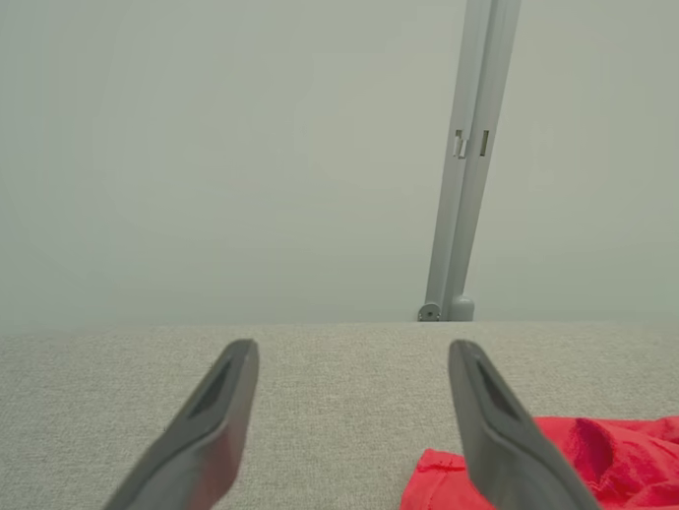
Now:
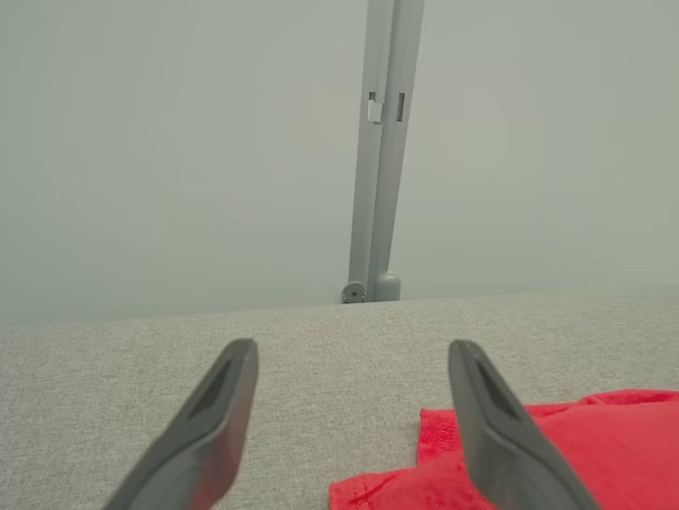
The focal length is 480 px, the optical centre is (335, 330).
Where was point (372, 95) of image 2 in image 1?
[458, 132]
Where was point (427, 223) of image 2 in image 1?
[503, 250]
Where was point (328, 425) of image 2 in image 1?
[420, 422]
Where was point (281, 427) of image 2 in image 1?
[382, 420]
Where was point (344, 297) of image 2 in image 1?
[420, 316]
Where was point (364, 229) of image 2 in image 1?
[443, 254]
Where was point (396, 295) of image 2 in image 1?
[469, 317]
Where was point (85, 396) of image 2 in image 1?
hidden
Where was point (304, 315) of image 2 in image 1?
[394, 329]
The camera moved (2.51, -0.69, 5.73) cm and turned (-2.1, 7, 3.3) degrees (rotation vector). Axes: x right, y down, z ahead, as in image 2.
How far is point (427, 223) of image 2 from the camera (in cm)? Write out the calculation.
Same point in image 1: (503, 250)
Lens distortion: small
Without the rotation = (503, 250) rotated by (2.1, -7, -3.3) degrees = (435, 227)
Parallax in x = 435 - 427 = 8 px, too small to triangulate
Estimated depth: about 71.9 cm
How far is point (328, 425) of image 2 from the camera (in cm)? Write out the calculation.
Same point in image 1: (420, 422)
Lens distortion: small
Without the rotation = (420, 422) rotated by (2.1, -7, -3.3) degrees = (365, 399)
Parallax in x = 365 - 328 = 37 px
Pixels from centre = 365 - 335 = 30 px
Depth = (focal length * move right - pixels from centre * move ahead) / parallax = (480 * 2.51 - 30 * 5.73) / 37 = (1204.8 - 171.9) / 37 = 1032.9 / 37 = 27.9 cm
